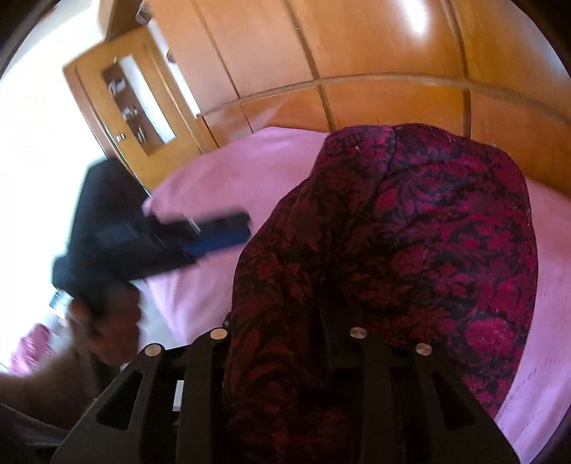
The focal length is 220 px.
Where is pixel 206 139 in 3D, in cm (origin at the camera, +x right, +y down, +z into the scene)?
(-45.4, -56.7, 110.9)

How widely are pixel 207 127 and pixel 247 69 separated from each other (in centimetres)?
52.8

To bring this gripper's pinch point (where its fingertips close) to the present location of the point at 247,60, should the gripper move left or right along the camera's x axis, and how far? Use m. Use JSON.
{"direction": "left", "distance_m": 0.128}

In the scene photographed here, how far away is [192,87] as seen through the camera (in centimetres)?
80.6

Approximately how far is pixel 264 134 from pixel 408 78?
488 millimetres

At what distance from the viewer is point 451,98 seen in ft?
0.987

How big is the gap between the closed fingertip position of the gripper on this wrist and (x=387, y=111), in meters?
0.546

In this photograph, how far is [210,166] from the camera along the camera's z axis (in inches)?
26.30

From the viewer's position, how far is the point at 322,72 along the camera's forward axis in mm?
461

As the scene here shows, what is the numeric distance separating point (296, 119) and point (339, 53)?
28.6cm

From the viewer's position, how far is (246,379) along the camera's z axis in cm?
6.3

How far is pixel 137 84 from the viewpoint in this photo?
132.4 cm

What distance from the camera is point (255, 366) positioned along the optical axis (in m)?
0.067

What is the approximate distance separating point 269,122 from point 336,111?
0.285 meters

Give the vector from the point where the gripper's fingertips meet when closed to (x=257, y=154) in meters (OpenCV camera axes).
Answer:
(-0.081, -0.273, 0.454)

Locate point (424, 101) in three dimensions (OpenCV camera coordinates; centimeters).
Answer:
(31.6, -31.5, 35.7)

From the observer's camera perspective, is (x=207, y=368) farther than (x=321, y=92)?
No

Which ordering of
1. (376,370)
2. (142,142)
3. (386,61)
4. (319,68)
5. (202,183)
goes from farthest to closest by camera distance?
(142,142), (202,183), (319,68), (386,61), (376,370)

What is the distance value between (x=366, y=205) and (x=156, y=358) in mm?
157

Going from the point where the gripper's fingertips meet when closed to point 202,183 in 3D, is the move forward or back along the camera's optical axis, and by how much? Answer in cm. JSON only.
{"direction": "forward", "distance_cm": 46.1}

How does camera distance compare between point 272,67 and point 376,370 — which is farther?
point 272,67

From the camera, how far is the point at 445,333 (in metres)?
0.099

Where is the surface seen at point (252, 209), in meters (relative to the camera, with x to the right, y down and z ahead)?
(-0.062, -0.055, 0.407)

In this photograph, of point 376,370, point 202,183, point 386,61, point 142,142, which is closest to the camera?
point 376,370

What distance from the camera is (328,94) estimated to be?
51.5cm

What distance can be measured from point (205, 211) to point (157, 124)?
1.788 m

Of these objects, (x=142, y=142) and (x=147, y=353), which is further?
(x=142, y=142)
